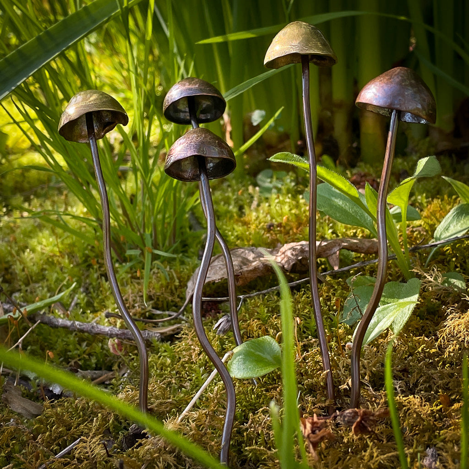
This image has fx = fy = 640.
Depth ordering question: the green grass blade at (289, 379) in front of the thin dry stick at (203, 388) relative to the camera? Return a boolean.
true
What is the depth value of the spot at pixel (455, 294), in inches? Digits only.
11.4
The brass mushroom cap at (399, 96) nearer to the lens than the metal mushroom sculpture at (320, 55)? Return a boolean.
true
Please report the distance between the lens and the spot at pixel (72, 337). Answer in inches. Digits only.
12.4
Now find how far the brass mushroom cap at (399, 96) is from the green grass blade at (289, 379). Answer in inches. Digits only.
4.2
